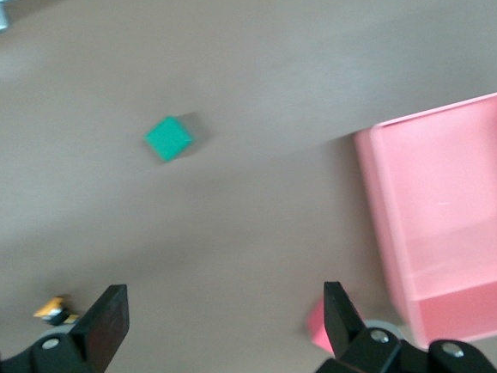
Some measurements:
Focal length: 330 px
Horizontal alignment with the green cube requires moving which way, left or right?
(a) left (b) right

(a)

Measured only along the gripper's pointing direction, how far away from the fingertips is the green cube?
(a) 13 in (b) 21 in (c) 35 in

(a)

